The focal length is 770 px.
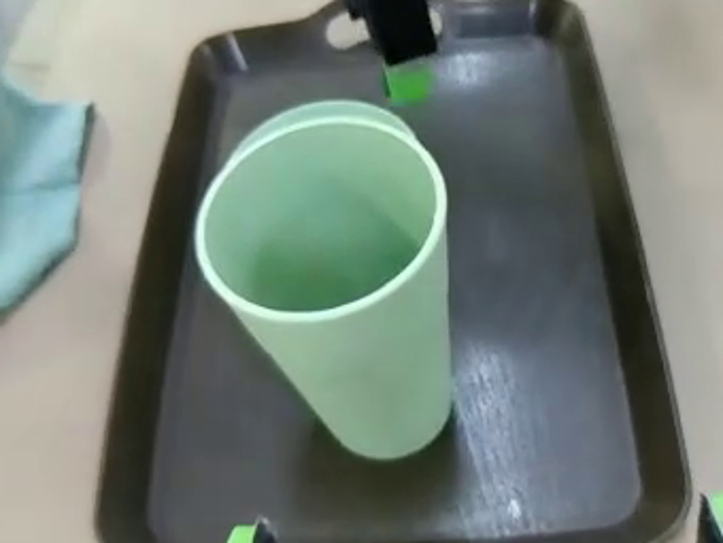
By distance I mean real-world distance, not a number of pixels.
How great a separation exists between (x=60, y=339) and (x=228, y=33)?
0.836 feet

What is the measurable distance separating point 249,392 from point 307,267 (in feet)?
0.350

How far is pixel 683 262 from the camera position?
41.4 centimetres

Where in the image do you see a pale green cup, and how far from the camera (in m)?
[330, 273], 0.346 m

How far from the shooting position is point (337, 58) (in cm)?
55.1

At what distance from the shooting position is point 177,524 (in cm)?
37.7

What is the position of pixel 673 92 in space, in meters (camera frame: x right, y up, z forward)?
(0.210, 0.122, 0.487)

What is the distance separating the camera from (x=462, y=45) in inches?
21.07

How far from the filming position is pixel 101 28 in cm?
63.7

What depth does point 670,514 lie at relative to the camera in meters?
0.317

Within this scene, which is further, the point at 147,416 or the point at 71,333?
the point at 71,333

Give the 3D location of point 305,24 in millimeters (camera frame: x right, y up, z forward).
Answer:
(-44, 181, 549)

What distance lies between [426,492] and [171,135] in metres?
0.288

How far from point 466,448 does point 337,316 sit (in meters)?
0.166

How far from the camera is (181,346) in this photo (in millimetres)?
436

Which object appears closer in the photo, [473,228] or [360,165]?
[360,165]

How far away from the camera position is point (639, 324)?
1.232 ft

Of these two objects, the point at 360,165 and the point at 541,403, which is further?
the point at 541,403
